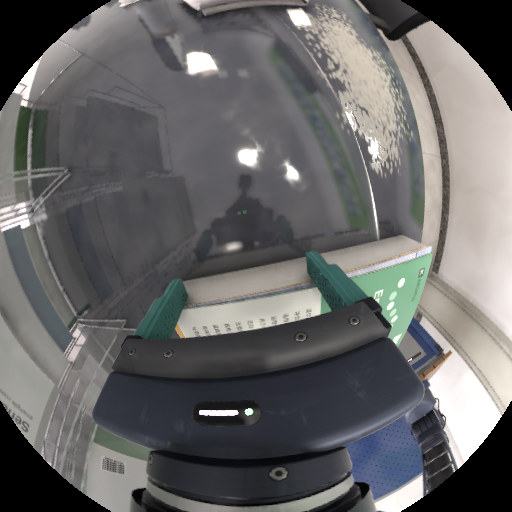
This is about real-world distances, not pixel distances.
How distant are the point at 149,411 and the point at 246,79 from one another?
238mm

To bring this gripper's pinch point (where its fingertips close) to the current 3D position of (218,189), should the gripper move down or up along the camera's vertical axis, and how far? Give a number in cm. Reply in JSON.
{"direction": "up", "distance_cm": 8.1}

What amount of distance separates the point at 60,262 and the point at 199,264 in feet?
0.906

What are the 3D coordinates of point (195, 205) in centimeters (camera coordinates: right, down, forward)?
(-6.0, -5.0, 16.3)

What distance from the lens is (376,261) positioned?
14.8cm

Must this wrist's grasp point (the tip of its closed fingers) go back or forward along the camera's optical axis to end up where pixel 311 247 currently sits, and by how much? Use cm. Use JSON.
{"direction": "forward", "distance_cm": 3.6}

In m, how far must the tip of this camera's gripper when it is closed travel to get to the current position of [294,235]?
0.071

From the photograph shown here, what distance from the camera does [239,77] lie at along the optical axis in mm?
112

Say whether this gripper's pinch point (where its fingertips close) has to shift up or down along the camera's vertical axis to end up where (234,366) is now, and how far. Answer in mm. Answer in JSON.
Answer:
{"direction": "down", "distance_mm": 18}

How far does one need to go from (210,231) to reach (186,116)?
4.86 inches

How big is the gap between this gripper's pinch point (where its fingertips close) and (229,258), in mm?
42

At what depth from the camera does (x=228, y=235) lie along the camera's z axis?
0.177 m

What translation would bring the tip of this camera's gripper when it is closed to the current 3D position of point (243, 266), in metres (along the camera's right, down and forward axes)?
(-0.003, -0.006, 0.040)

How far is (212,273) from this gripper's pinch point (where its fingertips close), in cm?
5.6

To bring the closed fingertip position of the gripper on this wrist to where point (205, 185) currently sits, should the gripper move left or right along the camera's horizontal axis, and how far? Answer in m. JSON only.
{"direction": "left", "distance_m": 0.038}

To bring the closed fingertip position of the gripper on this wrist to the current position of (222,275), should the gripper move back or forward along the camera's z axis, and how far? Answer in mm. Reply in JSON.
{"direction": "forward", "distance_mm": 36}

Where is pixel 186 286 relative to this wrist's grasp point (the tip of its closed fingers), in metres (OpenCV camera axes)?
(-0.064, 0.016, 0.028)

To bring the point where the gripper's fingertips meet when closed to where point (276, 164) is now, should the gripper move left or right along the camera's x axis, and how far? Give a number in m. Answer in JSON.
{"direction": "right", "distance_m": 0.030}

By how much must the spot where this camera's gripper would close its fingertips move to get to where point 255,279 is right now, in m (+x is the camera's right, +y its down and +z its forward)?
(0.010, 0.005, 0.016)

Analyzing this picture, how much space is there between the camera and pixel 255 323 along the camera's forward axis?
0.147 metres
